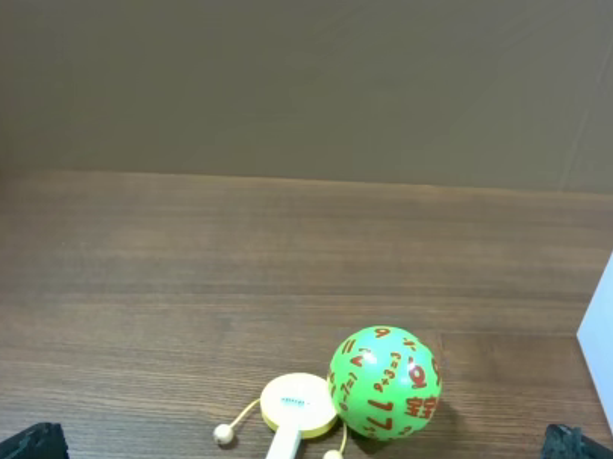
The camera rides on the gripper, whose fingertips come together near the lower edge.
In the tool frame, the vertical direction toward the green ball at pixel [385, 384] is down.
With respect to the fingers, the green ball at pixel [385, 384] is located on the right.
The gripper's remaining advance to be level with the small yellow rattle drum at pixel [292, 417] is 15.9 cm.
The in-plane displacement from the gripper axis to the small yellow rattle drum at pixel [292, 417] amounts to 0.7 cm to the left and 13.7 cm down.
